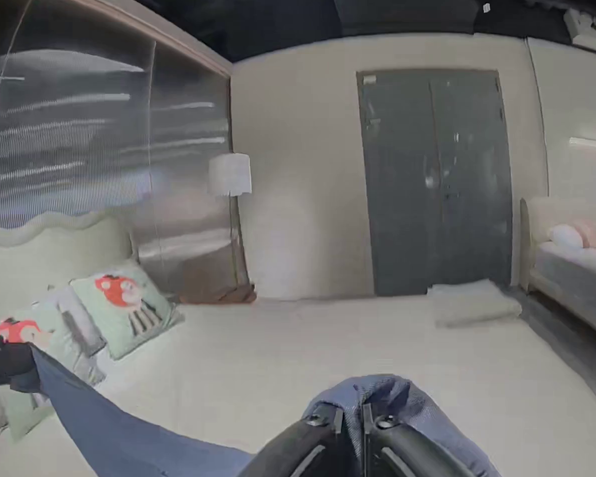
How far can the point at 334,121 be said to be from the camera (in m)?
2.681

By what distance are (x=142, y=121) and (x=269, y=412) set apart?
82.35 inches

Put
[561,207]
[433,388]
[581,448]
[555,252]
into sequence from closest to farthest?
[581,448] < [433,388] < [555,252] < [561,207]

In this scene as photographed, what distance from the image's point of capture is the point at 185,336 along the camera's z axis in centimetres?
108.7

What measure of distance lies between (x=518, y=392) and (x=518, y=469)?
0.223m

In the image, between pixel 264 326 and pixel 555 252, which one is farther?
pixel 555 252

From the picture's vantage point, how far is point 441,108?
234.6 cm

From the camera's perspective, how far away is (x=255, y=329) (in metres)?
1.056

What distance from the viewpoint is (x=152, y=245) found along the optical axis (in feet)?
6.173

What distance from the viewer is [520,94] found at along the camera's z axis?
204.2 cm

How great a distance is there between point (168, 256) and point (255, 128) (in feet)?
5.407

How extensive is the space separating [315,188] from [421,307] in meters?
1.982

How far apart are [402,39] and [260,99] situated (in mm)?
1592

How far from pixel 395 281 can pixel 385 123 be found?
1564mm

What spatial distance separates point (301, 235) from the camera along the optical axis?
9.513 ft

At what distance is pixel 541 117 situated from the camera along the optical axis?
199.0cm

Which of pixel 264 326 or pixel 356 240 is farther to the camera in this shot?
pixel 356 240

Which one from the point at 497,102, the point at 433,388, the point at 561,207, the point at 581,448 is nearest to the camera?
the point at 581,448

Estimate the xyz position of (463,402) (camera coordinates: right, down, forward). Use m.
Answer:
(0.333, 0.339, 0.449)

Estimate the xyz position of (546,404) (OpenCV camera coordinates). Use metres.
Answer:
(0.495, 0.330, 0.349)

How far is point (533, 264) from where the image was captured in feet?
6.496

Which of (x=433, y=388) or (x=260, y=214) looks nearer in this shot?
(x=433, y=388)

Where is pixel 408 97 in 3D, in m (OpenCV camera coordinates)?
(0.988, -1.413, 2.434)
